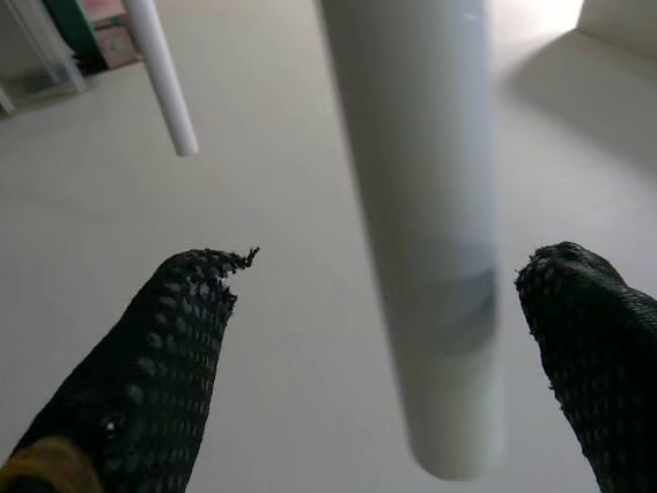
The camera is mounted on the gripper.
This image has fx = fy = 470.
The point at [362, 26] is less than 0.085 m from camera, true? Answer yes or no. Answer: Yes.
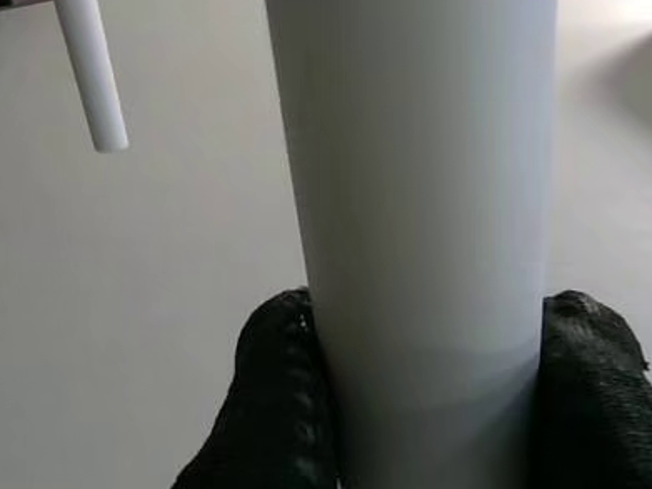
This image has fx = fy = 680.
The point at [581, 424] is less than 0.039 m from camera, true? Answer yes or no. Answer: No.
